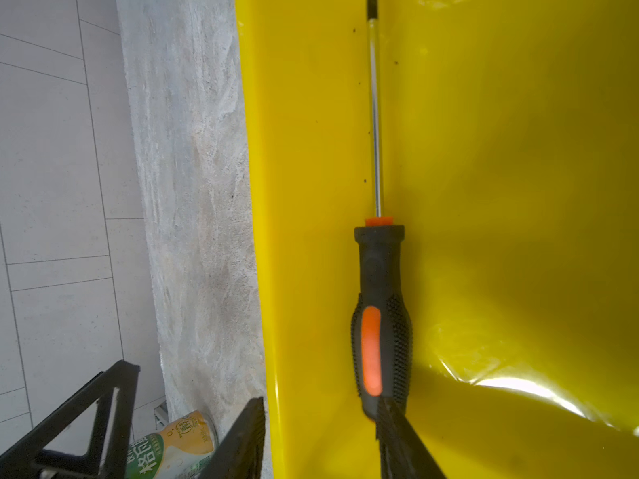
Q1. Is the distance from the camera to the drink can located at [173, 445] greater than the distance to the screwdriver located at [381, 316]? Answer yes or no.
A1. Yes

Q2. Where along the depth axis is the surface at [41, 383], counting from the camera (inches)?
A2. About 16.9 inches

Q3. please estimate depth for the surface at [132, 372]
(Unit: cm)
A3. About 19.7 centimeters

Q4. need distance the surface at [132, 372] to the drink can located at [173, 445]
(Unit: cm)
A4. About 19.2 centimeters

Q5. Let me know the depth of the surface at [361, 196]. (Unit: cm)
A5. About 13.4 centimeters

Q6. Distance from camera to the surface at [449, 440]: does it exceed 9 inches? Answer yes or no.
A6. No

